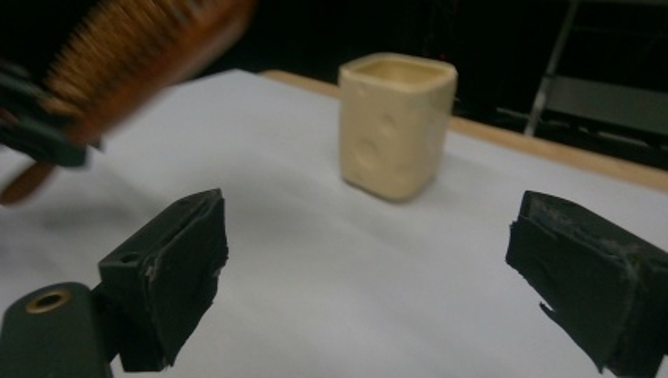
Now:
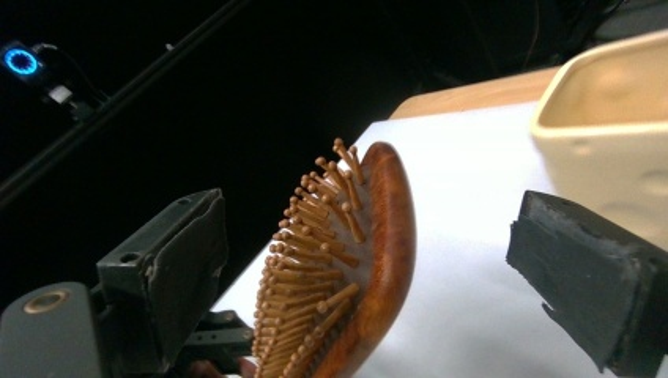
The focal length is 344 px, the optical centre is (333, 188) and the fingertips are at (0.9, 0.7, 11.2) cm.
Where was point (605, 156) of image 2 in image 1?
[370, 100]
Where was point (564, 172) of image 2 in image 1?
[348, 107]
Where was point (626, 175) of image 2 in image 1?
[375, 117]
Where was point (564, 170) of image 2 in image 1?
[348, 105]
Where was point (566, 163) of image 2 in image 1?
[351, 99]
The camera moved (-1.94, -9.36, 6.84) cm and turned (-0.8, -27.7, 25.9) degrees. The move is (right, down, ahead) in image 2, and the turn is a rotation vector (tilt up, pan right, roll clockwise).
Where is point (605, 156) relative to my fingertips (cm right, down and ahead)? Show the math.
Same point in image 1: (370, 100)
Lens distortion: small
Corrected for the turn = (370, 100) rotated by (0.8, 27.7, -25.9) degrees = (502, 31)
Shift in y = 31 - 156 = -125 px
Pixels from centre = 31 - 188 = -157 px
Depth = (focal length * move down - pixels from centre * move ahead) / shift = (344 * (-9.36) - (-157) * 6.84) / (-125) = (-3219.84 - (-1073.88)) / (-125) = -2145.96 / (-125) = 17.2 cm
Right of the camera: about 13.8 cm
Down from the camera: about -1.6 cm
Offset = (right, down, depth) - fingertips = (13.8, -1.6, 17.2) - (0.9, 0.7, 11.2) = (12.9, -2.3, 6.0) cm
Is that point where the fingertips would close? no
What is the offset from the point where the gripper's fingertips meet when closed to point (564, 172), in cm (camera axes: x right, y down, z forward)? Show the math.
Same point in image 1: (348, 107)
Lens distortion: small
Corrected for the turn = (348, 107) rotated by (0.8, 27.7, -25.9) degrees = (480, 53)
Shift in y = 53 - 172 = -119 px
Pixels from centre = 53 - 188 = -135 px
Depth = (focal length * move down - pixels from centre * move ahead) / shift = (344 * (-9.36) - (-135) * 6.84) / (-119) = (-3219.84 - (-923.4)) / (-119) = -2296.44 / (-119) = 19.3 cm
Right of the camera = (x - centre x) * depth / focal length = (564 - 333) * 19.3 / 344 = 13.0 cm
Down from the camera = (y - centre y) * depth / focal length = (172 - 188) * 19.3 / 344 = -0.9 cm
Offset = (right, down, depth) - fingertips = (13.0, -0.9, 19.3) - (0.9, 0.7, 11.2) = (12.1, -1.6, 8.1) cm
Is that point where the fingertips would close? no
